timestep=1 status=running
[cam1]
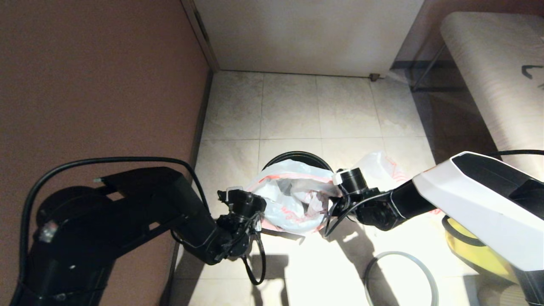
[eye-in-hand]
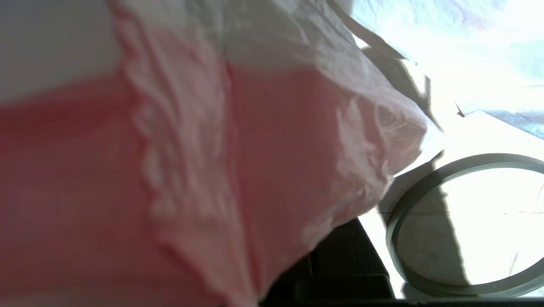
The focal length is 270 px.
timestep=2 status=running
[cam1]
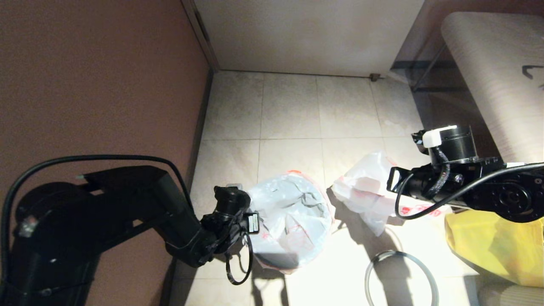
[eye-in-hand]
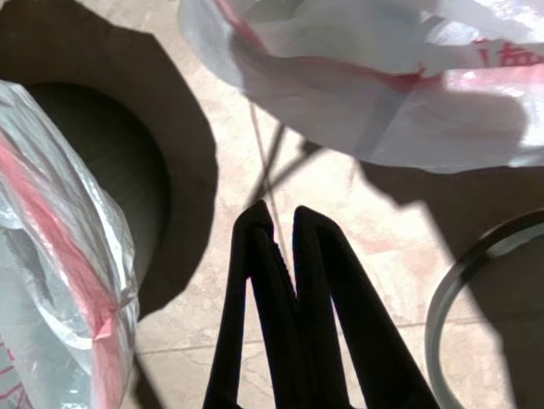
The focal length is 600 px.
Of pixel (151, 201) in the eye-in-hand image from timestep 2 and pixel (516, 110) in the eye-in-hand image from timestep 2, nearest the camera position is pixel (516, 110) in the eye-in-hand image from timestep 2.
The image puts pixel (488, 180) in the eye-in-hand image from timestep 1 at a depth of 370 mm.
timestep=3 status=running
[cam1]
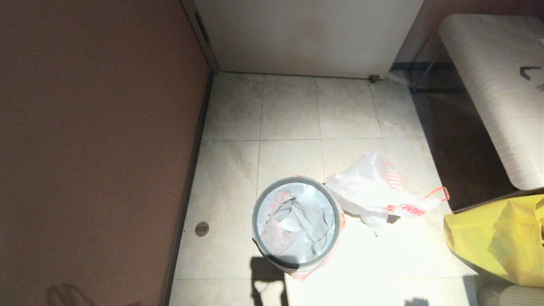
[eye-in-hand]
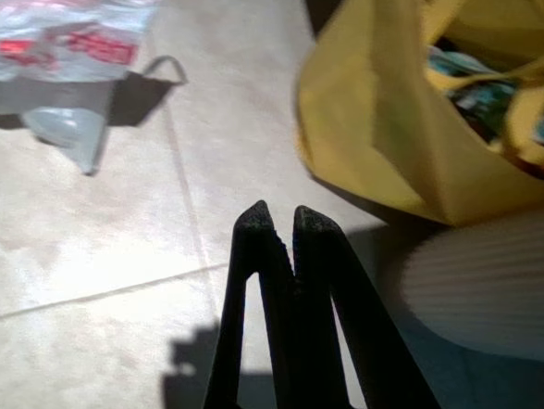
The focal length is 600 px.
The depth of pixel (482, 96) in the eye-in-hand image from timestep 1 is 322 mm.
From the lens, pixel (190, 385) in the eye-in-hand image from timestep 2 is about 602 mm away.
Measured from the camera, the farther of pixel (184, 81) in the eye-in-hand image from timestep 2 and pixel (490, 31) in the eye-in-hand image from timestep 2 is pixel (184, 81) in the eye-in-hand image from timestep 2.
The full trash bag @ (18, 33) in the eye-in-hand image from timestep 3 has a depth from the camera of 523 mm.
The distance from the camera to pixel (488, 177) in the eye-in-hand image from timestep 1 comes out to 367 mm.
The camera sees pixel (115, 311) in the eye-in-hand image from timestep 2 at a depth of 289 mm.
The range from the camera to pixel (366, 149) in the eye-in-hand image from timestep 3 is 703 mm.
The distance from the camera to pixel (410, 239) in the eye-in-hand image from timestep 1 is 428 mm.
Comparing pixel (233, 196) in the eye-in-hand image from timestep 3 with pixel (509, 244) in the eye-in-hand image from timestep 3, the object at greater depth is pixel (233, 196) in the eye-in-hand image from timestep 3.
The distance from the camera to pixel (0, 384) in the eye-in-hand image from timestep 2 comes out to 339 mm.
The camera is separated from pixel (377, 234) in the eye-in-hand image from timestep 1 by 429 mm.
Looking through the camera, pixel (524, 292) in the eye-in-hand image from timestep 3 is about 481 mm away.
